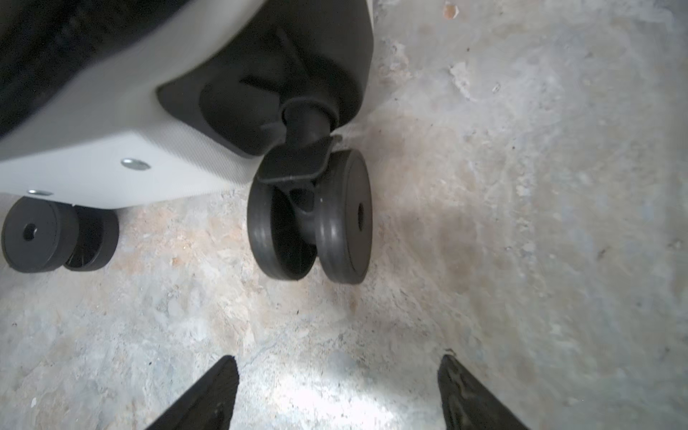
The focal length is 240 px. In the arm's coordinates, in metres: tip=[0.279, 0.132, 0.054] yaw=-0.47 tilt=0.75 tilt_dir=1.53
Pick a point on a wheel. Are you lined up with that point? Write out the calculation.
Wheel: pixel (342, 185)
Going straight down, the gripper lands at: (356, 344)
Offset right in the picture ≈ 0.011 m (measured in the arm's xy plane; from this camera angle, the point appears left of the landing spot)
Offset up in the picture ≈ 0.065 m
Picture right, in the arm's axes = (cos(yaw), sin(yaw)) = (cos(-0.47), sin(-0.47)) = (0.892, -0.453)
Picture up, in the arm's axes = (-sin(yaw), cos(yaw)) = (0.453, 0.892)
Move = offset right * picture right + offset up * picture up = 0.011 * (0.892, -0.453) + 0.065 * (0.453, 0.892) = (0.039, 0.053) m
Target = tip + move = (0.279, 0.132) + (0.039, 0.053) = (0.318, 0.185) m
Length of the move = sqrt(0.039^2 + 0.053^2) = 0.066 m
Lined up (within 0.02 m)? 0.066 >= 0.02, so no
